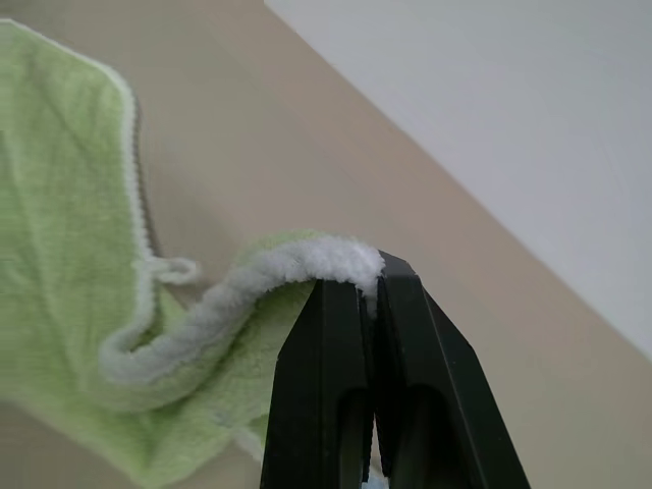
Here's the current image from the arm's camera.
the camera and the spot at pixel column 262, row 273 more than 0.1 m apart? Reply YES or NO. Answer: NO
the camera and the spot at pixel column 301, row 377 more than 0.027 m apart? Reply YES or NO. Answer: YES
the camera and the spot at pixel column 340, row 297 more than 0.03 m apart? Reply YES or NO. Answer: YES
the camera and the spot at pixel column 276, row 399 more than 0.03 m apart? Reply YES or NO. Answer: YES
